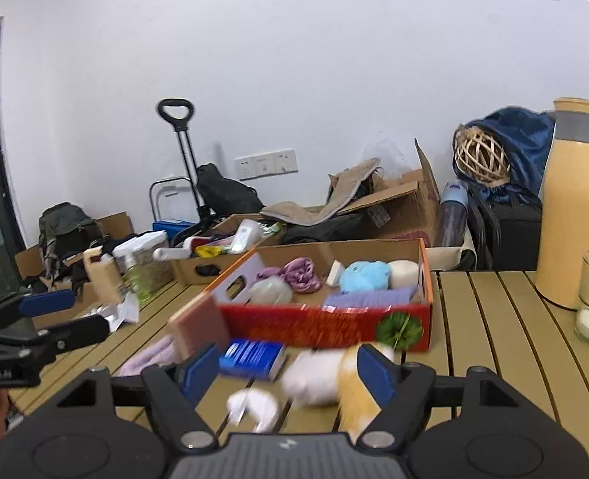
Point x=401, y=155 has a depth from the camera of 93.9 centimetres.
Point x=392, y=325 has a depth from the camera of 32.9 centimetres.
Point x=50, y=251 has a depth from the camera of 117.9 centimetres.
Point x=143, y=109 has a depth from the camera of 125.1 centimetres.
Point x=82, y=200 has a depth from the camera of 155.3 centimetres.
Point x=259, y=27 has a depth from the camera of 98.7 centimetres.
